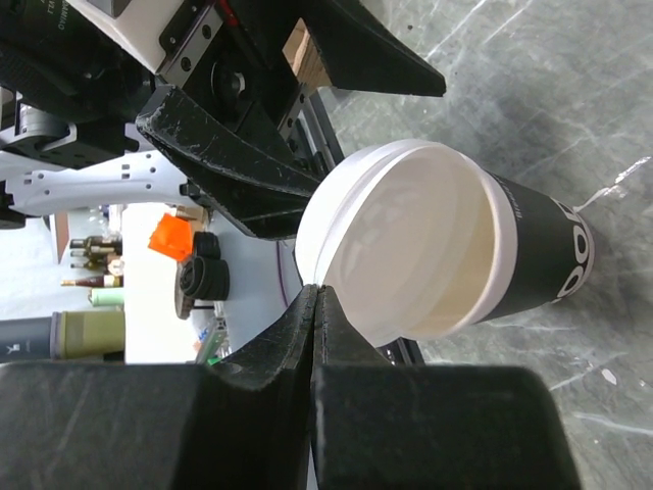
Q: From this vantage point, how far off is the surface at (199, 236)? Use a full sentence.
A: The depth of the surface at (199, 236) is 904 millimetres.
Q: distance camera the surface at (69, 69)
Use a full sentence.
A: The distance between the lens and the surface at (69, 69) is 204 millimetres.
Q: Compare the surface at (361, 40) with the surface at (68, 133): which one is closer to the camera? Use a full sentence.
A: From the camera's viewpoint, the closer of the surface at (361, 40) and the surface at (68, 133) is the surface at (361, 40).
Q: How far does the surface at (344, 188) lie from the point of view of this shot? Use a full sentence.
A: The surface at (344, 188) lies at roughly 145 millimetres from the camera.
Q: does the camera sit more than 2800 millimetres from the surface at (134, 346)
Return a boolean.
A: False
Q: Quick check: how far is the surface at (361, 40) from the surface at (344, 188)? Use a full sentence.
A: The segment joining the surface at (361, 40) and the surface at (344, 188) has a length of 122 millimetres.
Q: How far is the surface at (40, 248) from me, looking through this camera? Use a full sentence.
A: The depth of the surface at (40, 248) is 2383 millimetres.
